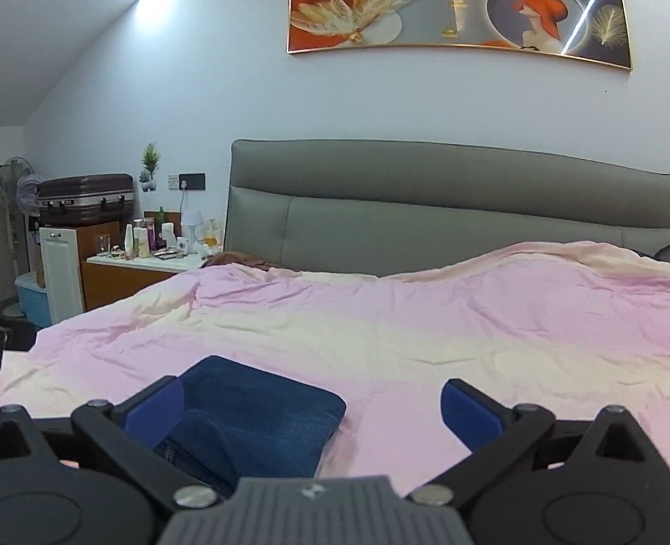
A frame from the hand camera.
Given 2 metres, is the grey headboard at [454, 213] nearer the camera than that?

yes

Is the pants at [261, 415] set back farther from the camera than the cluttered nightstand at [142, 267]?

no

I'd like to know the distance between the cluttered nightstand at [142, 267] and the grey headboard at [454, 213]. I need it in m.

1.31 metres

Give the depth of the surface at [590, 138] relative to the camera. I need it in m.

1.29 metres

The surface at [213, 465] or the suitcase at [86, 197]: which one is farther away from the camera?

the suitcase at [86, 197]

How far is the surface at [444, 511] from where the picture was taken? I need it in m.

0.05 metres

